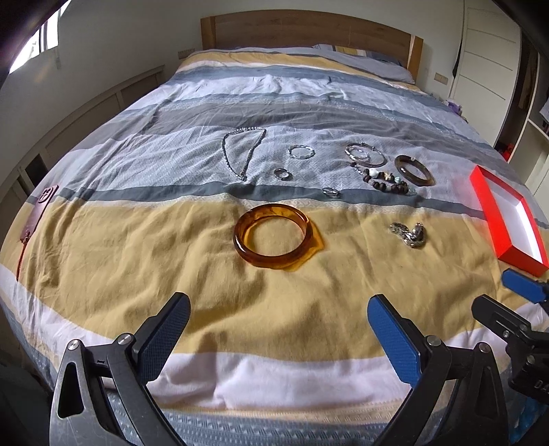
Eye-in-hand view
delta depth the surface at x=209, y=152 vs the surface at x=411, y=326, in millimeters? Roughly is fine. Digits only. 223
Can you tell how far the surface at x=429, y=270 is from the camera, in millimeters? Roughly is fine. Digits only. 174
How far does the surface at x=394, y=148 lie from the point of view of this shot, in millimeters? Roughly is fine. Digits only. 339
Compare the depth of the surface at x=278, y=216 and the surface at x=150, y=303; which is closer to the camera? surface at x=150, y=303
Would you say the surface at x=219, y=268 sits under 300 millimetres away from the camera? Yes
